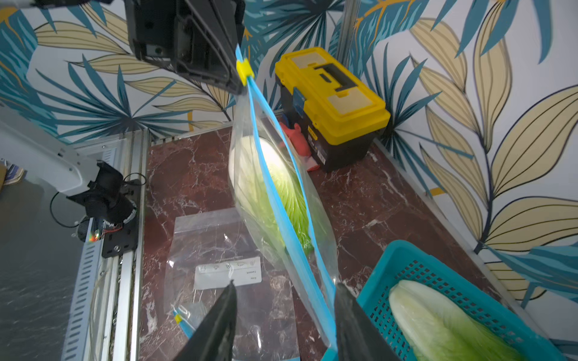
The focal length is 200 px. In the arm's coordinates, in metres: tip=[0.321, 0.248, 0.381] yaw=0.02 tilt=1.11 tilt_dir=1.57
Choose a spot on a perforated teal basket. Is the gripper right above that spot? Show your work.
Perforated teal basket: pixel (404, 263)
Where the gripper would land: (275, 329)
Offset right in the image ≈ 0.245 m
Offset up in the image ≈ 0.097 m
Image right, in the arm's axes = (cos(yaw), sin(yaw)) = (cos(0.02), sin(0.02)) = (1.000, 0.020)
Image up, in the arm's axes = (-sin(yaw), cos(yaw)) = (-0.020, 1.000)
Move = offset right × image right + offset up × image up = 0.245 × (1.000, 0.020) + 0.097 × (-0.020, 1.000) = (0.243, 0.102) m
Goal = tip + move = (0.321, 0.248) + (0.243, 0.102) = (0.564, 0.350) m
Length of the move = √(0.243² + 0.102²) = 0.264 m
Lined up (within 0.02 m)? 0.264 ≥ 0.02, so no
